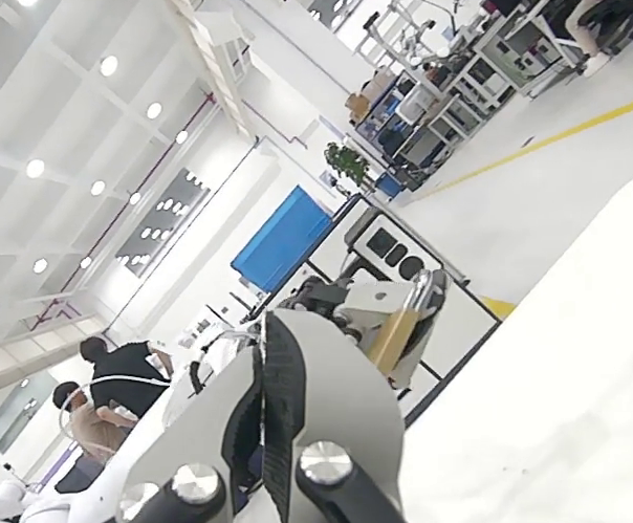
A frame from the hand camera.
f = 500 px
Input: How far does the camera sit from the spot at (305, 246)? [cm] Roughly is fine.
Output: 219cm.
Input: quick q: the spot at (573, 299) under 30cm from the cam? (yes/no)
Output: No.
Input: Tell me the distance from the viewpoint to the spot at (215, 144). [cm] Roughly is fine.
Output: 622cm.
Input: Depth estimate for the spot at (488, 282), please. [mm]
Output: 2887mm.
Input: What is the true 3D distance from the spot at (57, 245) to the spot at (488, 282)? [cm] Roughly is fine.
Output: 491cm.
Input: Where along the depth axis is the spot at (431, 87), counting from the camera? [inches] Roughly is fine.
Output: 237in.
